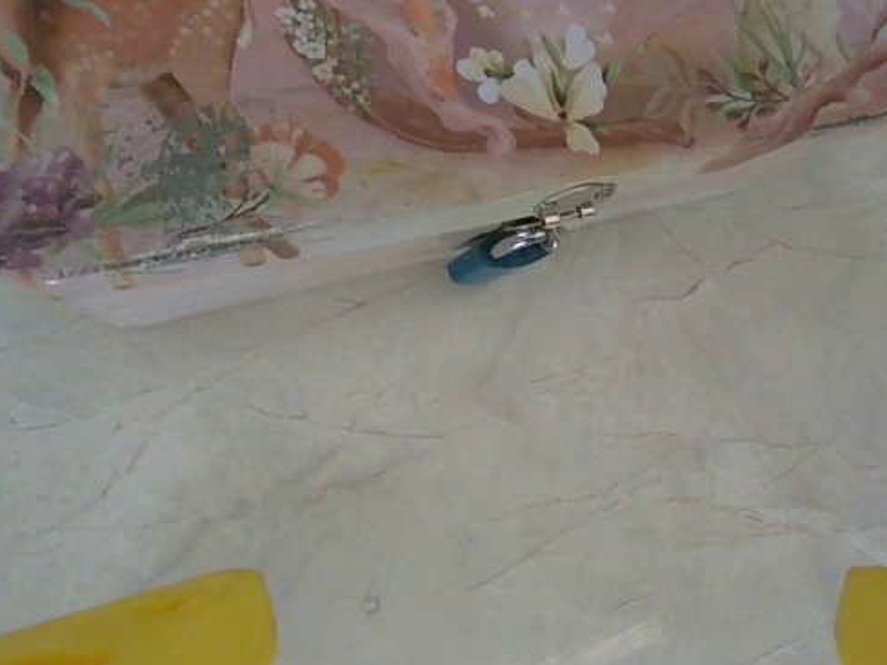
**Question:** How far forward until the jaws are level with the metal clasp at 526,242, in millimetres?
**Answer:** 119

